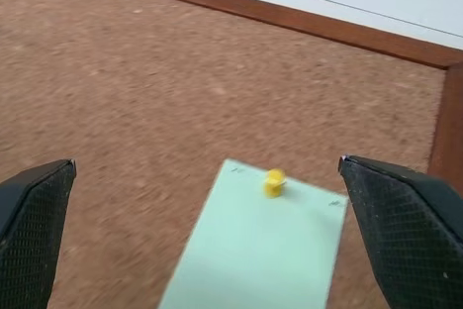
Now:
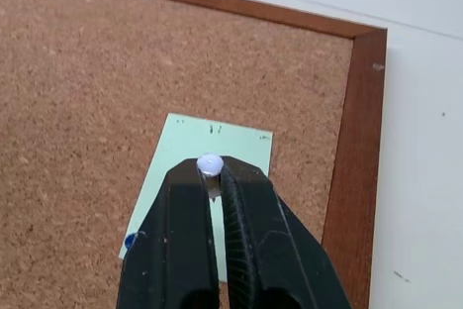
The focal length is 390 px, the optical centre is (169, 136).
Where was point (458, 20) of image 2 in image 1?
out of view
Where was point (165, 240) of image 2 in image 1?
on the gripper
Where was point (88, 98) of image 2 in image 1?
[128, 131]
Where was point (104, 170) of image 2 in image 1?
[139, 222]
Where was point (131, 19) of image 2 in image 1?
[182, 35]
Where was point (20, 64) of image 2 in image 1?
[60, 86]
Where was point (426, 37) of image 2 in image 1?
out of view
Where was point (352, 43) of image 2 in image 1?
[444, 74]
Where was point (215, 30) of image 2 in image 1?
[276, 52]
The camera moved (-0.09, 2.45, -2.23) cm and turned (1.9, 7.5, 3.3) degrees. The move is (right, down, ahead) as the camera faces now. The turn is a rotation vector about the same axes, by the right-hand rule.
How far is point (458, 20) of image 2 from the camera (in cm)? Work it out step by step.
Match in image 1: out of view, so can't triangulate
Depth by eye: about 26.3 cm
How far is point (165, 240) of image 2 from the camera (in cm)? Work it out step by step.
Match in image 1: it moves with the camera, so can't triangulate
Depth by eye: about 6.5 cm
